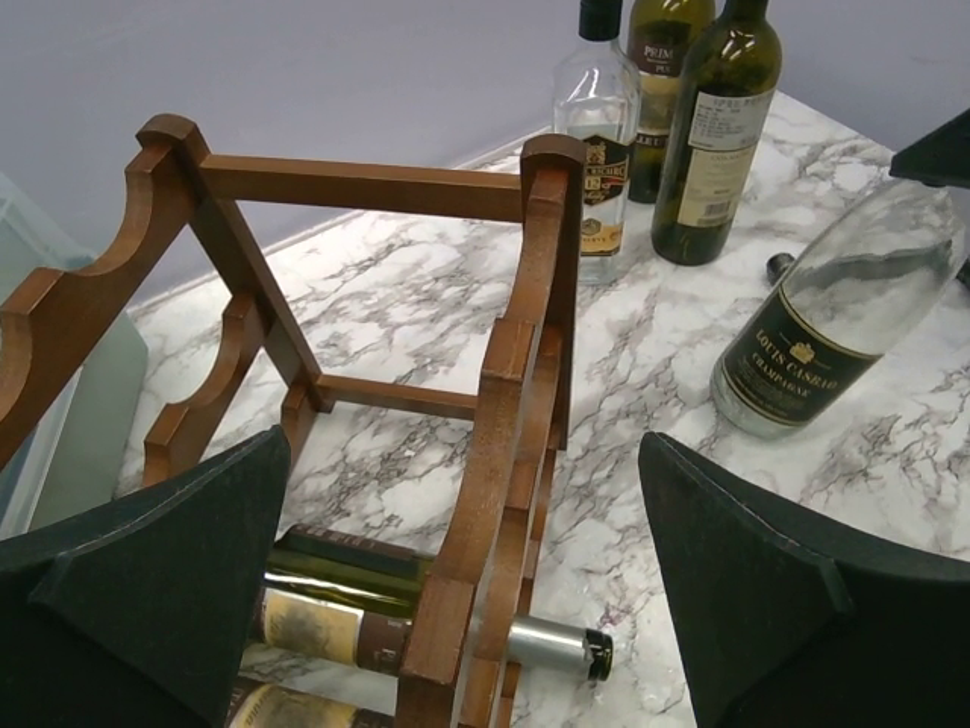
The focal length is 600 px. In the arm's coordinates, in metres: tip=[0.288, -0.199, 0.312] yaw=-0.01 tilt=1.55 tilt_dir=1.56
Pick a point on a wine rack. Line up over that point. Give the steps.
Wine rack: pixel (456, 681)
Spot straight below the gripper: (479, 532)
Offset right in the image: about -0.005 m
Offset up in the image: about -0.046 m
Image right, in the arm's axes = (cos(yaw), sin(yaw)) = (cos(-0.01), sin(-0.01)) = (1.000, -0.010)
Image up, in the arm's axes = (-sin(yaw), cos(yaw)) = (0.010, 1.000)
Move = offset right * image right + offset up * image up = -0.005 * (1.000, -0.010) + (-0.046) * (0.010, 1.000) = (-0.005, -0.046) m
New position = tip + move = (0.288, -0.199) + (-0.005, -0.046) = (0.283, -0.245) m
Distance to move = sqrt((-0.005)^2 + (-0.046)^2) = 0.046 m
Lined up already (within 0.02 m)? 0.046 >= 0.02, so no
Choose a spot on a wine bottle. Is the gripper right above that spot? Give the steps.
Wine bottle: pixel (873, 273)
Spot straight below the gripper: (479, 532)
Offset right in the image: about 0.221 m
Offset up in the image: about 0.178 m
Image right, in the arm's axes = (cos(yaw), sin(yaw)) = (cos(-0.01), sin(-0.01)) = (1.000, -0.010)
Image up, in the arm's axes = (-sin(yaw), cos(yaw)) = (0.010, 1.000)
Move = offset right * image right + offset up * image up = 0.221 * (1.000, -0.010) + 0.178 * (0.010, 1.000) = (0.223, 0.176) m
New position = tip + move = (0.288, -0.199) + (0.223, 0.176) = (0.511, -0.023) m
Distance to move = sqrt(0.223^2 + 0.176^2) = 0.284 m
Lined up (within 0.02 m)? 0.284 >= 0.02, so no
